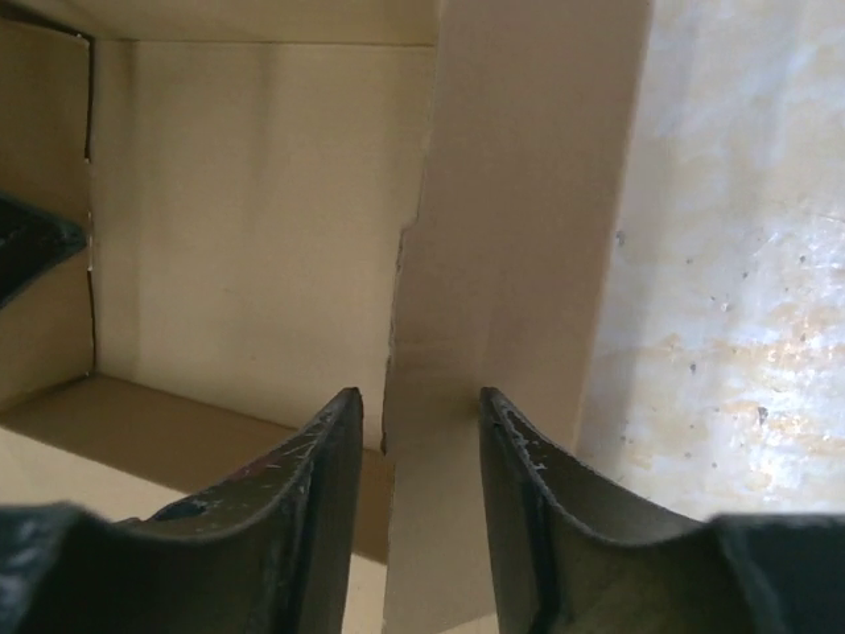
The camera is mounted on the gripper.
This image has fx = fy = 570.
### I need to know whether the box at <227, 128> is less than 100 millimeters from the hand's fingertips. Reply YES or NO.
NO

